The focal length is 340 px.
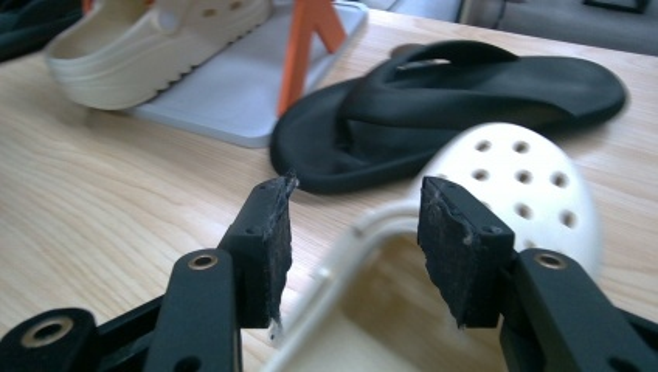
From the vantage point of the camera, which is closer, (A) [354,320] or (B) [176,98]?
(A) [354,320]

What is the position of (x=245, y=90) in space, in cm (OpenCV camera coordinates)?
(-7.8, -9.0, 31.8)

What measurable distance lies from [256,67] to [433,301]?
0.900 feet

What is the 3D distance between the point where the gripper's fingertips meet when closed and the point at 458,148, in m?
0.097

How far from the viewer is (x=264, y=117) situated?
0.290 metres

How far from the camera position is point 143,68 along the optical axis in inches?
11.78

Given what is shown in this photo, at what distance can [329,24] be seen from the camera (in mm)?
318

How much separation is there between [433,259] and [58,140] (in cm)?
35.9

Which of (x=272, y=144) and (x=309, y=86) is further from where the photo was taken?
(x=309, y=86)

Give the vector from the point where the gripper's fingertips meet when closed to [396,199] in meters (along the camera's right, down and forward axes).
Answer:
(0.039, 0.003, 0.127)

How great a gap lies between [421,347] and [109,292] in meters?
0.191

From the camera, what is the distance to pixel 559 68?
0.274m

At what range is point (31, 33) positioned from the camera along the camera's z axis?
405mm

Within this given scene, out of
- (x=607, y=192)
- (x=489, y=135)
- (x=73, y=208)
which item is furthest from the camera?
(x=73, y=208)

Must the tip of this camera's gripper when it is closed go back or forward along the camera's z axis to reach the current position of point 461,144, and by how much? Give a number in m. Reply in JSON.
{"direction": "forward", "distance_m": 0.071}

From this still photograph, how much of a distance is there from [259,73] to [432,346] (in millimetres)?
280

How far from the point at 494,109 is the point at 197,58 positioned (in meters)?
0.284

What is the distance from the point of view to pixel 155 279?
0.214 metres

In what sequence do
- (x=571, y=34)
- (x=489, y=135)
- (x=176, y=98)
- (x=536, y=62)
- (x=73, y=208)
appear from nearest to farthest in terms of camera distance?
(x=489, y=135) < (x=73, y=208) < (x=536, y=62) < (x=176, y=98) < (x=571, y=34)

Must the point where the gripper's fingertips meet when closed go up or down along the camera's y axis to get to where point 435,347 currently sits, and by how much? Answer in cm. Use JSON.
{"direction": "down", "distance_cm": 7.9}

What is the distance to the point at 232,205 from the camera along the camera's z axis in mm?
247

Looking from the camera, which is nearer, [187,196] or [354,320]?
[354,320]

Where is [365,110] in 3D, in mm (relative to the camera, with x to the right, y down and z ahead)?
(25, -50, 226)

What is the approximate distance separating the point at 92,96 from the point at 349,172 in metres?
0.235

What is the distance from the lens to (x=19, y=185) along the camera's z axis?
277 millimetres

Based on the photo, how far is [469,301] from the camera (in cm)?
7.5

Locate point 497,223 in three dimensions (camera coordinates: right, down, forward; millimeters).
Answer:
(37, 8, 74)
